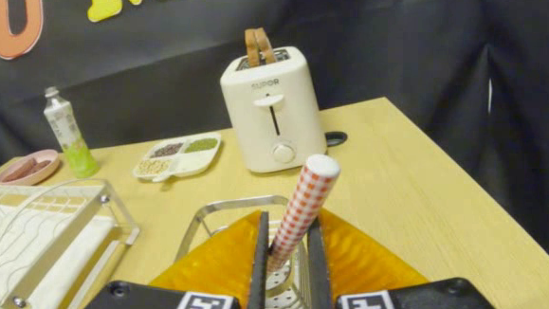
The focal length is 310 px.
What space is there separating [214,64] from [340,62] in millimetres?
310

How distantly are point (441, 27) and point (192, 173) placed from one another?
703mm

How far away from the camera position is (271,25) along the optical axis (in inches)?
25.97

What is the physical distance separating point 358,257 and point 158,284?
69 millimetres

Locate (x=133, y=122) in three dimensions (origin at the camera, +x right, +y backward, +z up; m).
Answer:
(-0.382, -0.761, 0.082)

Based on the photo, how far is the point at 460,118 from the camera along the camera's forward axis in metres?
0.747

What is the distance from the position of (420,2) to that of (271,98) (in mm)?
550

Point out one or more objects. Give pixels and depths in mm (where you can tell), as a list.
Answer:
- rack [20, 236]
- spoon [302, 210]: 112 mm
- wire basket [282, 299]
- table [432, 218]: 268 mm
- toaster [272, 108]: 396 mm

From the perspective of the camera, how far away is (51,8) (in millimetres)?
601

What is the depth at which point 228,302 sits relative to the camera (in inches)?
2.90

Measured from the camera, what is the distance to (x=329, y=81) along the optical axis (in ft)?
2.376

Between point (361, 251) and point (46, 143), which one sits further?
point (46, 143)

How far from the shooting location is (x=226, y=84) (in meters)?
0.393

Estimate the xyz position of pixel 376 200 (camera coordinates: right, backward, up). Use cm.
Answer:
(11.2, -32.5, -6.3)

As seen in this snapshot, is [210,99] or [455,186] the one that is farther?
[210,99]

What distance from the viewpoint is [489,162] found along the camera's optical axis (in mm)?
780

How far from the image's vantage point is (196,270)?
10.0 cm

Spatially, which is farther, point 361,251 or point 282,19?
point 282,19
